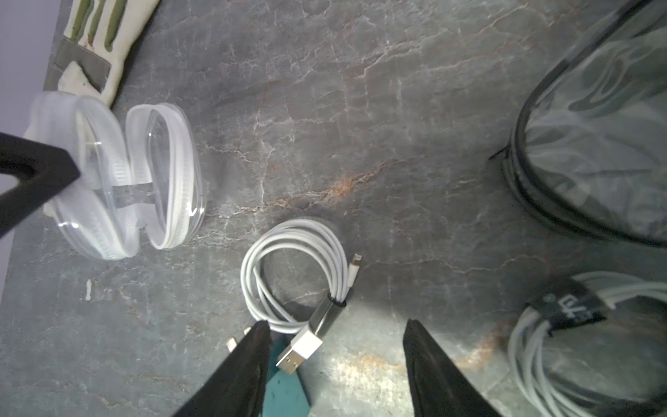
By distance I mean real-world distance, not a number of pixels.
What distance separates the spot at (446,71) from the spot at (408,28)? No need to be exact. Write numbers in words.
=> Four centimetres.
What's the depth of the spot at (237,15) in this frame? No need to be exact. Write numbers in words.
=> Twenty centimetres.
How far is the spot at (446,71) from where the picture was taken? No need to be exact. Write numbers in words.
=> Fourteen centimetres.
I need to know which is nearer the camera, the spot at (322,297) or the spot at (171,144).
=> The spot at (171,144).
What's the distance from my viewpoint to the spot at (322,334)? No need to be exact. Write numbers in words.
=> Fourteen centimetres.
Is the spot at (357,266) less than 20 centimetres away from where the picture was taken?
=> Yes.
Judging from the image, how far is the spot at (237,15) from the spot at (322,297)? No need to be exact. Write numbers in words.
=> Twenty-three centimetres.
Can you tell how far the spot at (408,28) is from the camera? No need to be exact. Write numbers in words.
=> Fifteen centimetres.
